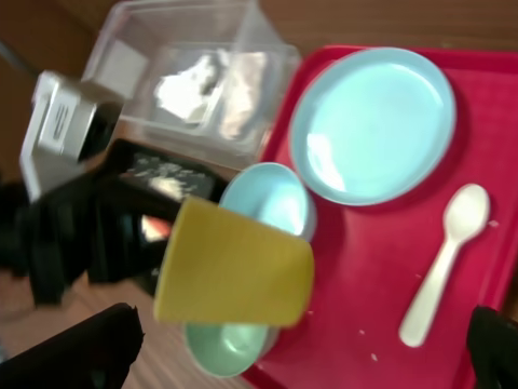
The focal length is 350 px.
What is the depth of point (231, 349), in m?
0.408
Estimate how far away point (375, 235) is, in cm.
36.6
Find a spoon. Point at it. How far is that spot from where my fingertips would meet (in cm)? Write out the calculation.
Where the fingertips would meet: at (301, 322), depth ≈ 9.5 cm
Spoon: at (467, 211), depth ≈ 32.0 cm
Ahead = object depth − fingertip depth = 32.0 − 9.5 = 22.5 cm
Right of the fingertips ≈ 15.2 cm
Down from the fingertips ≈ -1.9 cm
Total distance = √(ahead² + right² + down²) = √(22.5² + 15.2² + (-1.9)²) = 27.2 cm
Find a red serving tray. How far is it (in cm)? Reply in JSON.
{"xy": [342, 351], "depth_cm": 35.2}
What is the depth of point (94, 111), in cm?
20.9
